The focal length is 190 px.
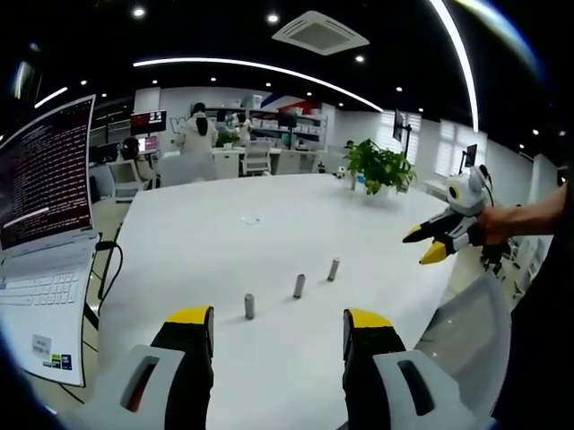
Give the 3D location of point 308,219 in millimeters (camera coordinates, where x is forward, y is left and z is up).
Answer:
(686, -94, 11)

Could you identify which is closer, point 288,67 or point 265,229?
point 265,229

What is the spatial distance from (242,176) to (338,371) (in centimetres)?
314.3

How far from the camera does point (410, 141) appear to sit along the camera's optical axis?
4373 mm

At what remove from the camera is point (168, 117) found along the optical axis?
4306 mm

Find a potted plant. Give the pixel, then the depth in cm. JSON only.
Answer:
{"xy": [381, 166], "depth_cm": 79.1}

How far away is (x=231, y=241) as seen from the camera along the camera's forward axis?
518mm

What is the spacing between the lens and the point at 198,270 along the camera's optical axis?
395 mm

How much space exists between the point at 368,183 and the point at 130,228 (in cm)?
104.0

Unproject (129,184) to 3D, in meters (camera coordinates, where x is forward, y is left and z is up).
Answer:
(1.807, 1.950, 0.486)

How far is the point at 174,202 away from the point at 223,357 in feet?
2.340

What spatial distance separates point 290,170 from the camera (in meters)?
3.384

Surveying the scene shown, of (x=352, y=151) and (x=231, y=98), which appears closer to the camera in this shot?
(x=352, y=151)

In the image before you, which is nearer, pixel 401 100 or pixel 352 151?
pixel 352 151

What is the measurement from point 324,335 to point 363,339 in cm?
24.9

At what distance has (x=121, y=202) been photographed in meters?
1.851

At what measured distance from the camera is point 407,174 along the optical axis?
772 millimetres

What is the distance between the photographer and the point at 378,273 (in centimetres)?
43.0
